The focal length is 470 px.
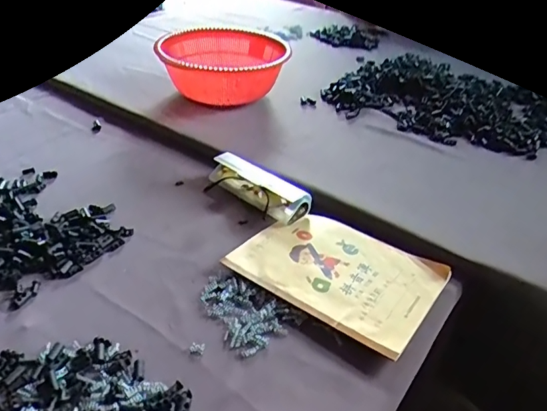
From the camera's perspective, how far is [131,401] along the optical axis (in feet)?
1.263

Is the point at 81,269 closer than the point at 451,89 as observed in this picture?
Yes

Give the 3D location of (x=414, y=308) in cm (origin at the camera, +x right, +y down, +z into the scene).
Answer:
(14.1, 10.3, 47.1)

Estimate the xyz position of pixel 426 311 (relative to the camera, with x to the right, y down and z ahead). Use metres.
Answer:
(0.155, 0.107, 0.475)

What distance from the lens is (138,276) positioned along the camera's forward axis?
51.3 centimetres

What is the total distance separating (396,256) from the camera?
1.755ft

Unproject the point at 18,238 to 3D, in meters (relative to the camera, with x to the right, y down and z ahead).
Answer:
(-0.289, 0.037, 0.533)

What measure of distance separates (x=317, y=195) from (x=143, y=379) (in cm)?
30.6

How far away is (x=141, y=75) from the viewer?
0.936m

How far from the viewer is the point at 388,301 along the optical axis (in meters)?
0.478

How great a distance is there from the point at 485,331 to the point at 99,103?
0.719 metres

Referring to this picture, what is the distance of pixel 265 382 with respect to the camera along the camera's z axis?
414 millimetres

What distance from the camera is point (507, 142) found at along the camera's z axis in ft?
2.516

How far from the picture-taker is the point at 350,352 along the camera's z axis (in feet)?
1.439

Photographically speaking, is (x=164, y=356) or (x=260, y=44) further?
(x=260, y=44)

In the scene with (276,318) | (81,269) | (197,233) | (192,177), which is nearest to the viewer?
(276,318)

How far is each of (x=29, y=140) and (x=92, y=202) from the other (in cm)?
22.1

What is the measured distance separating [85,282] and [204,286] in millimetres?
127

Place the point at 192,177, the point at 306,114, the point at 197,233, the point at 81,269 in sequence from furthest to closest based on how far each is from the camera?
the point at 306,114
the point at 192,177
the point at 197,233
the point at 81,269

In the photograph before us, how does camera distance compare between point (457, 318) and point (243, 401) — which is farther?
point (457, 318)

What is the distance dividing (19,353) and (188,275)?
17.3 cm

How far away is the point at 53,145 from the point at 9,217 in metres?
0.208

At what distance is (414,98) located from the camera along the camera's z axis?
91.6 centimetres
